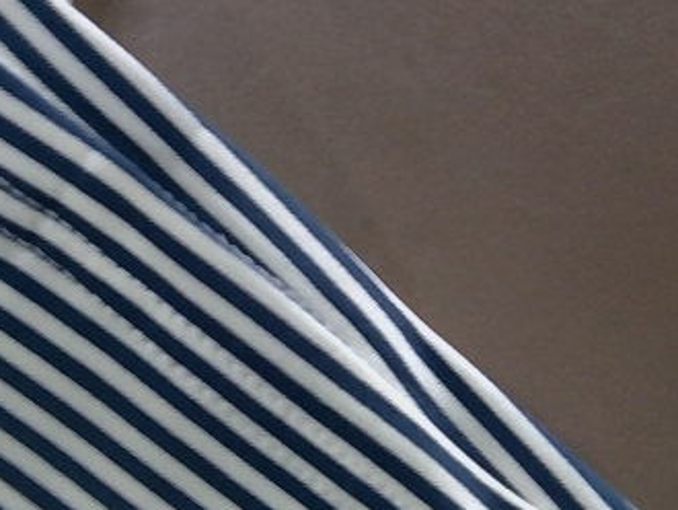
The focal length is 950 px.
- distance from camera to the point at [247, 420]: 148 millimeters
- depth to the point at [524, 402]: 161 millimeters
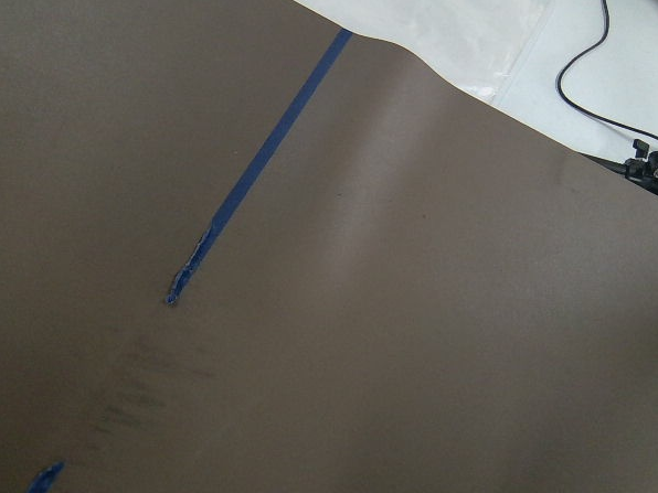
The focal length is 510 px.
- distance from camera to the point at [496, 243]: 370 millimeters
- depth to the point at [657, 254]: 385 millimeters
